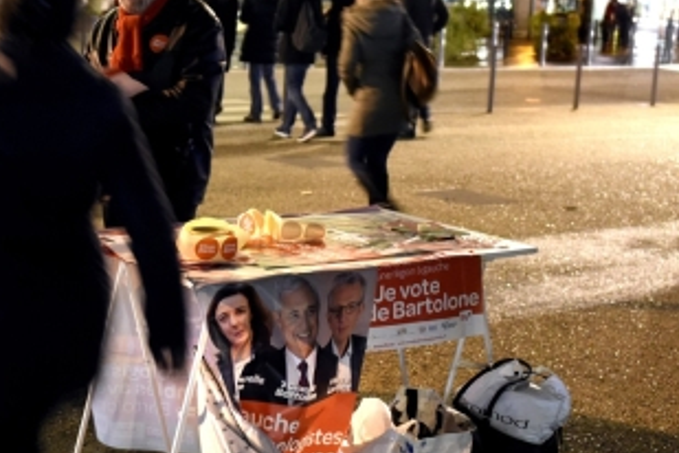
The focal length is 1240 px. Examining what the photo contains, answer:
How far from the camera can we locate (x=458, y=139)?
1543cm

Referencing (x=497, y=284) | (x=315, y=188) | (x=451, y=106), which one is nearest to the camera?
(x=497, y=284)

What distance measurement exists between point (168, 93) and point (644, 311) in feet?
12.0

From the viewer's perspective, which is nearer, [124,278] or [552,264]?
[124,278]

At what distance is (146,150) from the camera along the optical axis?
3.04m

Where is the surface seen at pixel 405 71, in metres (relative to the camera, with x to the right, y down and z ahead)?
(0.46, -1.07, 8.69)

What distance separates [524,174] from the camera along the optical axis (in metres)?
12.7

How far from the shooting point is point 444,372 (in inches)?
244

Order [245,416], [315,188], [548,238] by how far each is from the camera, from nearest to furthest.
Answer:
[245,416] → [548,238] → [315,188]

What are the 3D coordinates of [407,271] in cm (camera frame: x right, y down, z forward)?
(25, 17, 460)

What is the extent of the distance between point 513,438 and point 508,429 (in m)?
0.04

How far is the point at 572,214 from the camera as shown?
1066 centimetres

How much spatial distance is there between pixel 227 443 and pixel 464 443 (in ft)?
3.04

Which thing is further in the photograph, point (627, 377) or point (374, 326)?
point (627, 377)

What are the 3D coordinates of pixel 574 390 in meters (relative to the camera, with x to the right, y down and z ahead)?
(1.13, 0.79, 6.01)

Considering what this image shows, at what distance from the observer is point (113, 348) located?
15.4 feet

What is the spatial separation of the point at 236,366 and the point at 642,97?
19740mm

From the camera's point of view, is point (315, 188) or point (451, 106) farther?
point (451, 106)

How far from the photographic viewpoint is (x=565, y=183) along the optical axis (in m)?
12.3

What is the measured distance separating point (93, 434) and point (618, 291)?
4.01 m

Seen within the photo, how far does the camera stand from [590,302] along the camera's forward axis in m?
7.71

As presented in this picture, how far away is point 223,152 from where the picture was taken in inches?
533

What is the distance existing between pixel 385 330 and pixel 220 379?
776 millimetres
